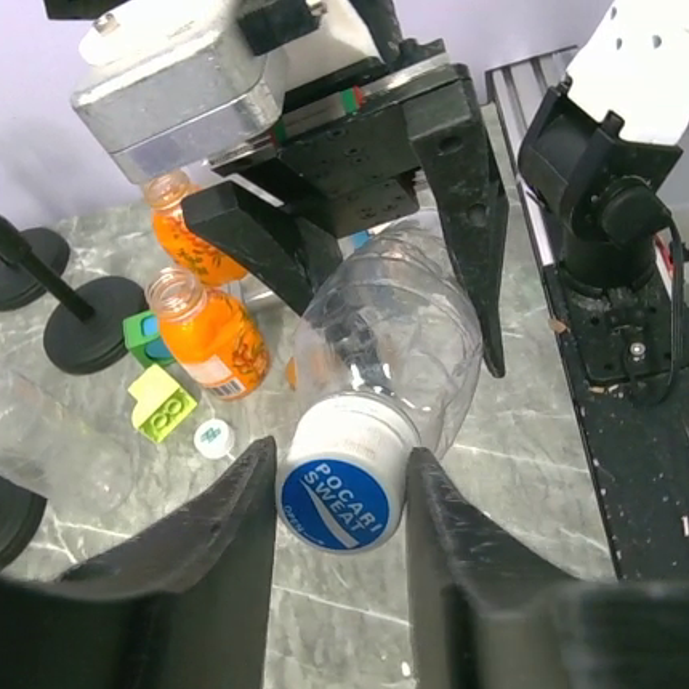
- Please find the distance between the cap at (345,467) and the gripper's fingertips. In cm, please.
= 1.7
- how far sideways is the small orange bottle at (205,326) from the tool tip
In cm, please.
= 11.9 left
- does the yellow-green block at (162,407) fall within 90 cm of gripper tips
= yes
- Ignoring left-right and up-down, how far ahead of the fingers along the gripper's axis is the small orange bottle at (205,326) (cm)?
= 24.3
